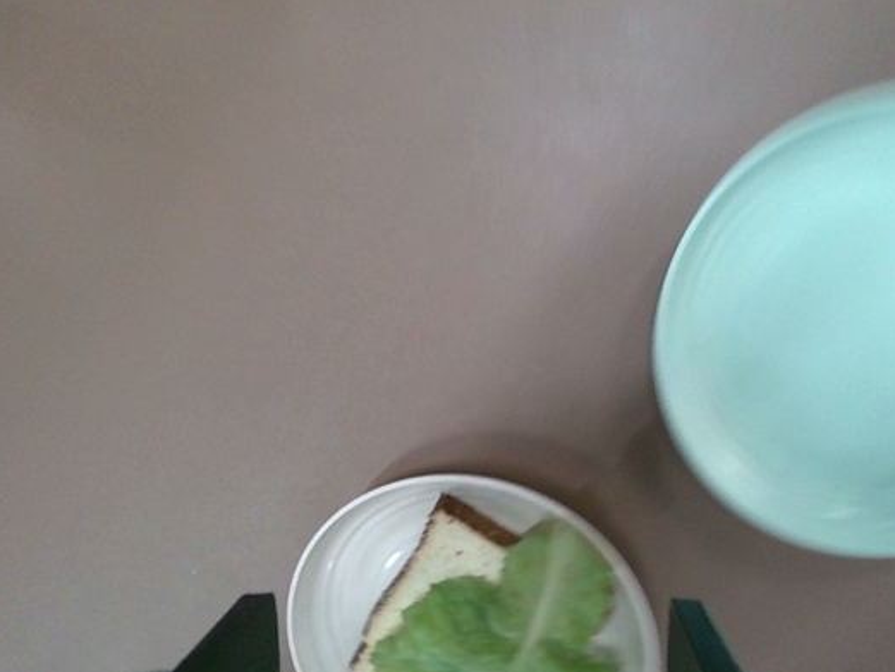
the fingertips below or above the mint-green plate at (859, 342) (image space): Below
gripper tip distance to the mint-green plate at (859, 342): 22.6 cm
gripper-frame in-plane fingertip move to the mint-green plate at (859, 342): Right 16.6 cm; up 5.6 cm
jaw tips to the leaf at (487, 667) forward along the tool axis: 17.2 cm
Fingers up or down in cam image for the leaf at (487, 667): Down
